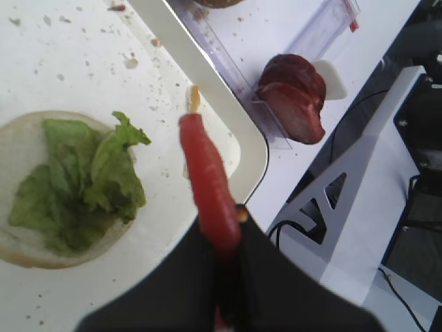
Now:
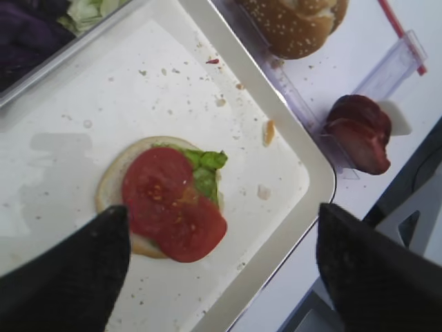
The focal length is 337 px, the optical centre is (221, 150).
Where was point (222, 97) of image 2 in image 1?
[132, 57]
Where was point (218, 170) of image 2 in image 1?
[131, 151]
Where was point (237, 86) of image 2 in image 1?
[152, 41]
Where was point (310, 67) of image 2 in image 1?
[239, 19]
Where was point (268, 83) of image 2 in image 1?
[191, 39]
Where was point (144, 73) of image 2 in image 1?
[18, 22]
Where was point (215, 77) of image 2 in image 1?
[121, 29]
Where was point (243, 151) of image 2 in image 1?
[164, 123]
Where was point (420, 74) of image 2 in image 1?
[352, 30]
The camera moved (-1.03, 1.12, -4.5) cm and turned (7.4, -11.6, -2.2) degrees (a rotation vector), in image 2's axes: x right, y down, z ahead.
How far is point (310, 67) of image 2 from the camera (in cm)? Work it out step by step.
In image 1: (239, 19)
Lens distortion: small
Corrected for the turn = (239, 19) rotated by (-7.4, 11.6, 2.2) degrees = (311, 66)
Parallax in x = 311 − 310 = 1 px, too small to triangulate
Estimated depth ≈ 31.6 cm
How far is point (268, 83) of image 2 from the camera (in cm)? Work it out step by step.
In image 1: (191, 39)
Lens distortion: small
Corrected for the turn = (191, 39) rotated by (-7.4, 11.6, 2.2) degrees = (263, 86)
Parallax in x = 263 − 268 = -5 px, too small to triangulate
Estimated depth ≈ 27.1 cm
